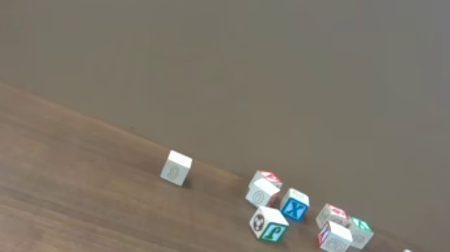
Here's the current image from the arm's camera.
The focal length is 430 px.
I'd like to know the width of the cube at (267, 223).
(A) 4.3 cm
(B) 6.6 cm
(A)
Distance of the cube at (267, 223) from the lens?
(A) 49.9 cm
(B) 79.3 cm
(A)
